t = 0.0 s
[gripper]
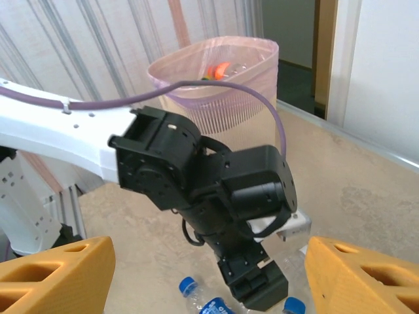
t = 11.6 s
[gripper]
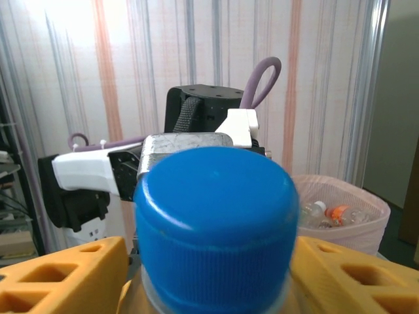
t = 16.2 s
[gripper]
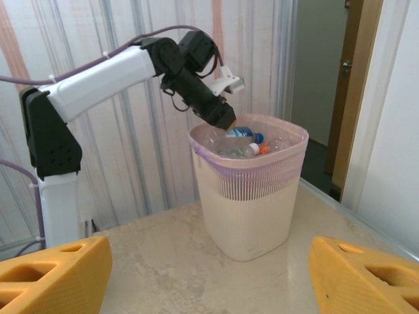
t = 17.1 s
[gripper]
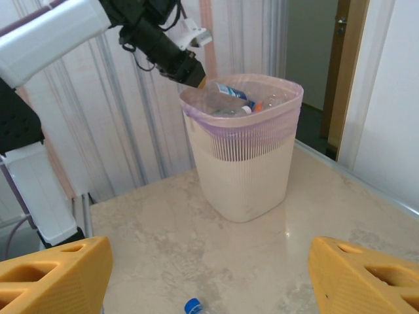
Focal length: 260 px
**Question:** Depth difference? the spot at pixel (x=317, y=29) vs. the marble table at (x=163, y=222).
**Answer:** Approximately 174.3 cm.

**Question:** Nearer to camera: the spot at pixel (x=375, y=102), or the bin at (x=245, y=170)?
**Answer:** Pretty sure it's the bin at (x=245, y=170).

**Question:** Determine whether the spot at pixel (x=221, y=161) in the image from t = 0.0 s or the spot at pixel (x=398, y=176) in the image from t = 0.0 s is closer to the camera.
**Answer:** The spot at pixel (x=221, y=161) in the image from t = 0.0 s is the nearer one.

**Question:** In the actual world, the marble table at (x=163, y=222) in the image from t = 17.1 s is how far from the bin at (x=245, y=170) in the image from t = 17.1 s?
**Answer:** 28.0 cm or so.

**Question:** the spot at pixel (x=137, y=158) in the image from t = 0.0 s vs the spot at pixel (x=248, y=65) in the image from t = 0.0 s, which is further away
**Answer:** The spot at pixel (x=248, y=65) in the image from t = 0.0 s, I'd say.

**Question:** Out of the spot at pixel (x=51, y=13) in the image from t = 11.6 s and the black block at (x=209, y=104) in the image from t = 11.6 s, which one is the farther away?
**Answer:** The spot at pixel (x=51, y=13) in the image from t = 11.6 s is farther.

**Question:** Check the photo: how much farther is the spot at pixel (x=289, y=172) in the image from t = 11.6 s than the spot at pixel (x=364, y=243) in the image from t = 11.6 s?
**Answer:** Roughly 36.5 cm.

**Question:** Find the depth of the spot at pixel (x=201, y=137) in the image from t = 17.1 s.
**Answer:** It's about 56.3 cm away.

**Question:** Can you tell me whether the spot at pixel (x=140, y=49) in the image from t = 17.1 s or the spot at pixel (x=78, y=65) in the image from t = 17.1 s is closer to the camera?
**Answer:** The spot at pixel (x=140, y=49) in the image from t = 17.1 s, it seems.

